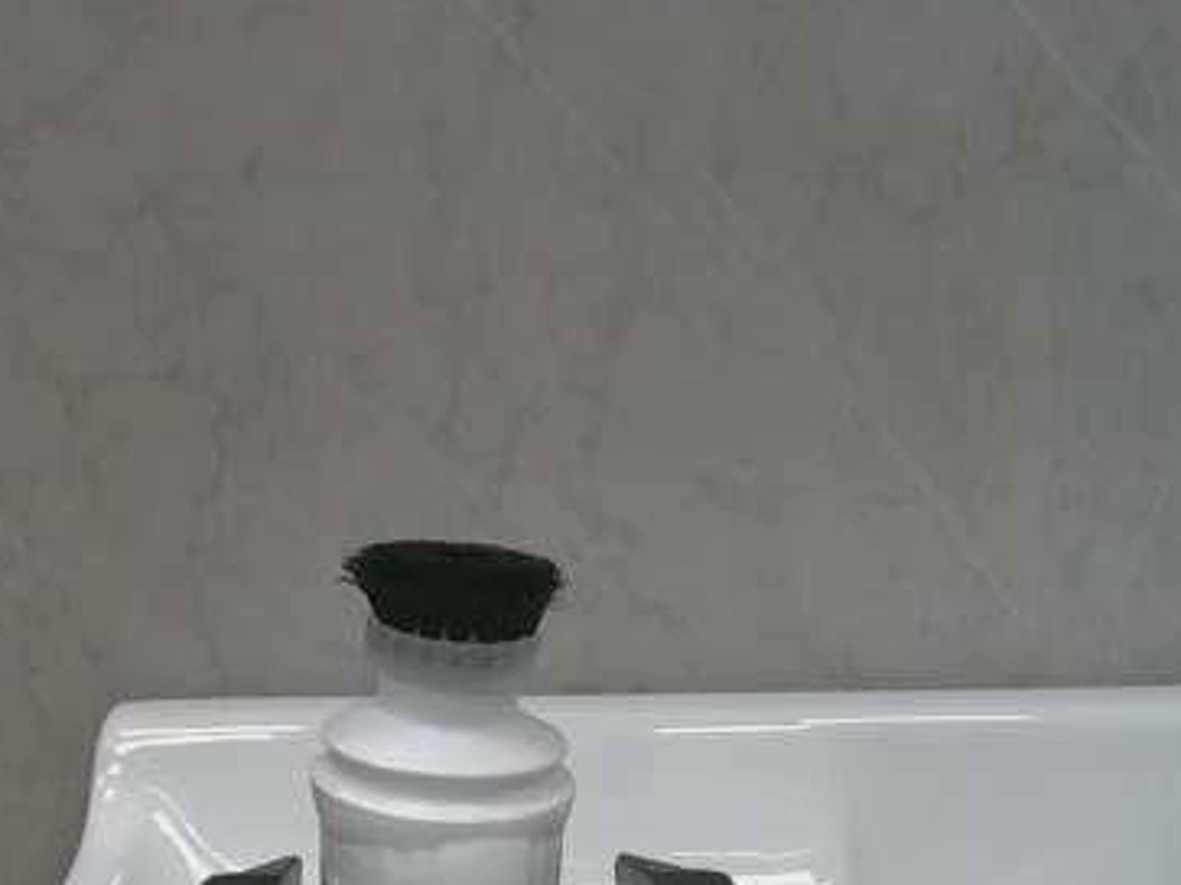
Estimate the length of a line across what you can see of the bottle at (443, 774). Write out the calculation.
Physical span ~ 3.7 cm
Edge pixels: (313, 774), (567, 774)
Span in pixels = 567 - 313 = 254 px
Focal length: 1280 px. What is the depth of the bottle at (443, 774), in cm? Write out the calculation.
Distance from the camera = focal length * physical span / span in pixels = 1280 * 3.7 / 254 = 18.6 cm
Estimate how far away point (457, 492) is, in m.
0.38
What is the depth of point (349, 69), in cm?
35.3
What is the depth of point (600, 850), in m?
0.36
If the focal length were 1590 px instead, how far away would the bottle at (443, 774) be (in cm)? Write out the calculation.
Distance from the camera = focal length * physical span / span in pixels = 1590 * 3.7 / 254 = 23.2 cm
